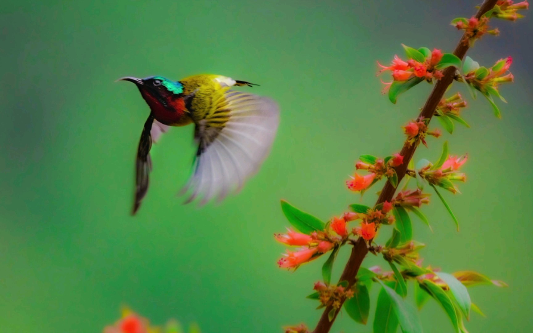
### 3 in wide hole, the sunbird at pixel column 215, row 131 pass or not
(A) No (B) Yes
A

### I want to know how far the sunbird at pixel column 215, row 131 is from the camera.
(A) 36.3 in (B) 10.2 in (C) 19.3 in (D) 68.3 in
C

